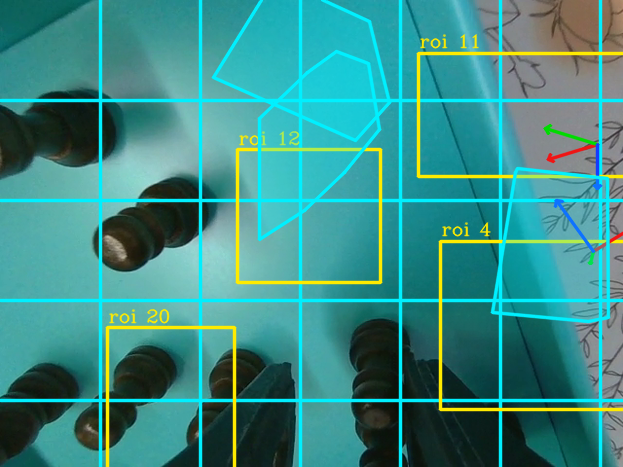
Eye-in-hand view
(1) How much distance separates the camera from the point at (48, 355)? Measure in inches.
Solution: Approx. 5.1in
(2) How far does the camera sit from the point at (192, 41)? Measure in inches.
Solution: Approx. 3.7in
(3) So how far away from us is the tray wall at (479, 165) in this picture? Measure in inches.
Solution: Approx. 3.6in
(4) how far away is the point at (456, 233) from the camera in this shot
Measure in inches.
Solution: Approx. 3.8in
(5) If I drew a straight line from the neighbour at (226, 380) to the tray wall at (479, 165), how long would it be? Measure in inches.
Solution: Approx. 3.2in
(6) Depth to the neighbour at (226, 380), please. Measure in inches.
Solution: Approx. 4.3in
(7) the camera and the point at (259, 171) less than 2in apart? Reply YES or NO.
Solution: NO
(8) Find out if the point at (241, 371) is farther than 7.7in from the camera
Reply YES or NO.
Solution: NO
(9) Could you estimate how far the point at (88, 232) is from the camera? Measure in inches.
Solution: Approx. 4.5in
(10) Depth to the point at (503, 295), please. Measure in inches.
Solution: Approx. 4.0in
